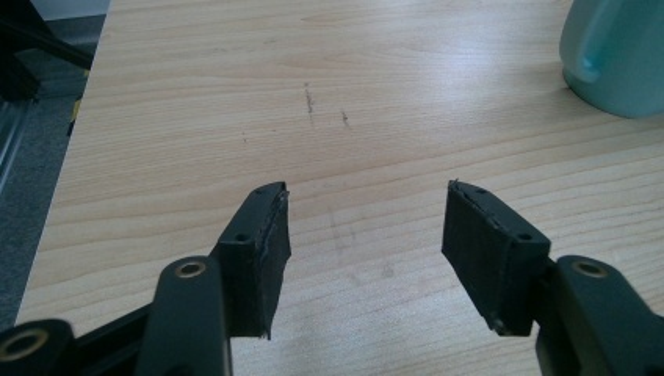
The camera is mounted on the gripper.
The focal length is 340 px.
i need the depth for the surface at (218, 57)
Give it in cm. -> 25.0 centimetres
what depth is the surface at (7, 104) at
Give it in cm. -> 104.1 centimetres
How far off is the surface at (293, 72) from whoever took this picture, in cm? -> 24.0 centimetres
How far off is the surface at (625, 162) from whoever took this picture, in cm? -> 19.5 centimetres
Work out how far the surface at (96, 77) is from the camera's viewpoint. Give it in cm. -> 23.8 centimetres
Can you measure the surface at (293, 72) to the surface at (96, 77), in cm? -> 13.9 centimetres
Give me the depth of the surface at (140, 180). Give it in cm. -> 18.9 centimetres
